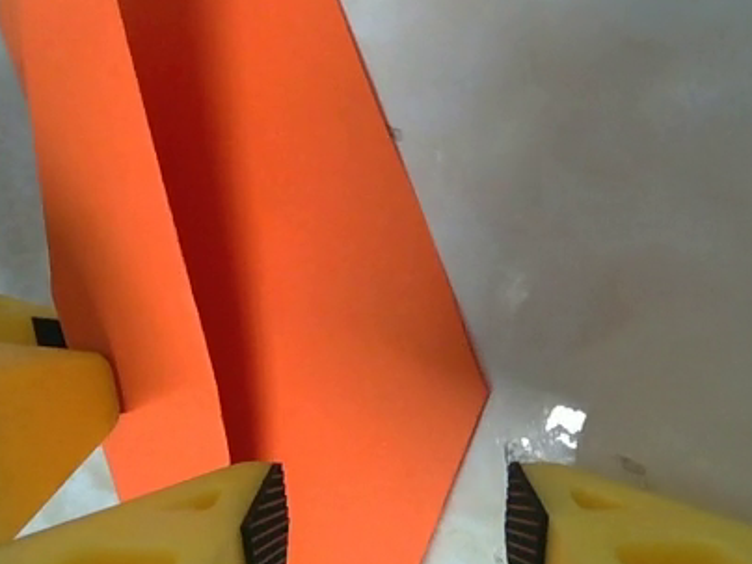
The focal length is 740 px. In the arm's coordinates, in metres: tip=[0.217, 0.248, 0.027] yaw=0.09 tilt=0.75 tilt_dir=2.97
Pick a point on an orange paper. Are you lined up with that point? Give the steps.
Orange paper: at (349, 378)
Where the gripper would land if lowered straight down: (478, 439)
Offset right in the image ≈ -0.025 m
Offset up in the image ≈ 0.001 m
Image right, in the arm's axes = (cos(yaw), sin(yaw)) = (cos(0.09), sin(0.09)) = (0.996, 0.090)
Image up, in the arm's axes = (-sin(yaw), cos(yaw)) = (-0.090, 0.996)
Move = offset right × image right + offset up × image up = -0.025 × (0.996, 0.090) + 0.001 × (-0.090, 0.996) = (-0.025, -0.001) m
Goal = tip + move = (0.217, 0.248) + (-0.025, -0.001) = (0.192, 0.247) m
Distance to move = √((-0.025)² + (-0.001)²) = 0.025 m
Lined up (within 0.02 m)? 0.025 ≥ 0.02, so no
